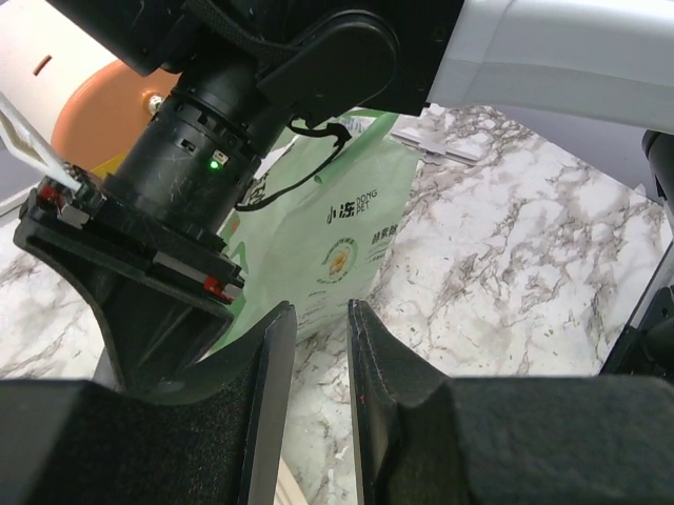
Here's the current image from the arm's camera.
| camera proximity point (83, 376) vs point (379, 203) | Point (379, 203). |
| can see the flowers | No. |
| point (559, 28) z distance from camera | 16.0 centimeters. |
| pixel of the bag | (337, 242) |
